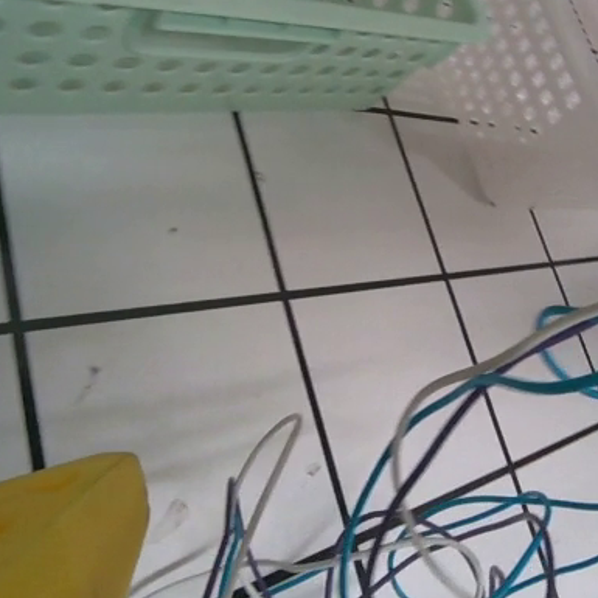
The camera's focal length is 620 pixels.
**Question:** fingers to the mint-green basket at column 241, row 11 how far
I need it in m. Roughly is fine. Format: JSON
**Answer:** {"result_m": 0.15}

